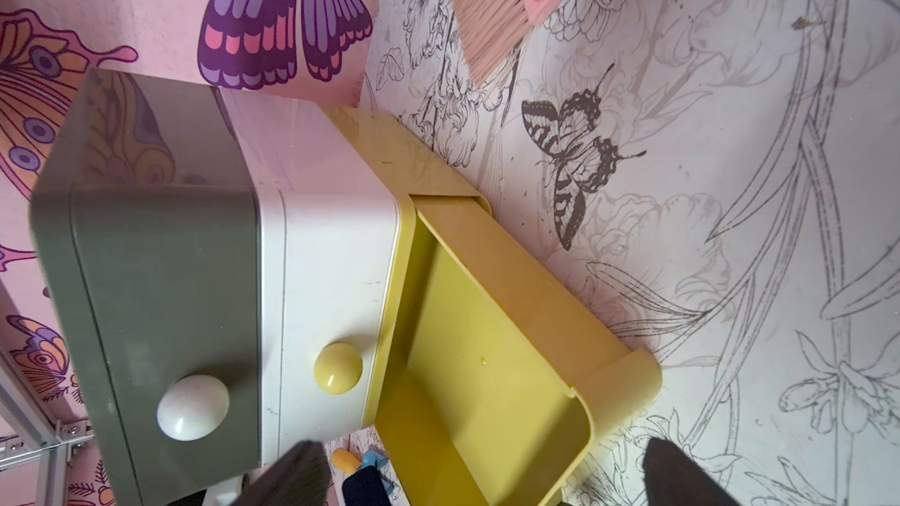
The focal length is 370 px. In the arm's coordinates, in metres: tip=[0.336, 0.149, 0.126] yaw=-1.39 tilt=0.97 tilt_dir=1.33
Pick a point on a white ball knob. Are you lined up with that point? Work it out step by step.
White ball knob: at (193, 404)
Where the gripper would land if lowered vertically: (696, 355)
Gap right in the image ~ -0.143 m
Gap up in the image ~ -0.026 m
Image right, in the arm's axes = (cos(yaw), sin(yaw)) = (cos(-1.39), sin(-1.39)) = (0.180, -0.984)
Image up, in the arm's axes = (-sin(yaw), cos(yaw)) = (0.984, 0.180)
Move = gap right * image right + gap up * image up = -0.143 * (0.180, -0.984) + (-0.026) * (0.984, 0.180) = (-0.051, 0.136) m
New position = tip + move = (0.336, 0.149) + (-0.051, 0.136) = (0.285, 0.285) m
Distance to move = sqrt((-0.051)**2 + 0.136**2) = 0.145 m
Lined up (within 0.02 m)? 0.145 >= 0.02, so no
